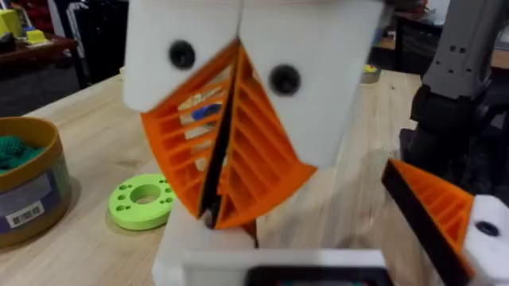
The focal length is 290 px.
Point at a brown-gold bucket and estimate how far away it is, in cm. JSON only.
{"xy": [34, 183], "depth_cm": 30.1}
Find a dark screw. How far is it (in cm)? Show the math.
Pixel: (183, 56)
Opposite edges: (182, 40), (182, 69)
Apparent size = 69 - 40 = 29 px
Actual size ≈ 1.2 cm
Distance from the camera = focal length * actual size / apparent size = 290 * 1.2 / 29 = 12.0 cm
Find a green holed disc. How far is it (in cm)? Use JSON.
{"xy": [140, 203], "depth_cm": 38.0}
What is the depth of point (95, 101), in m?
0.634
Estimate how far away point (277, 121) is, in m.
0.126
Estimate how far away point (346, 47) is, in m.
0.105
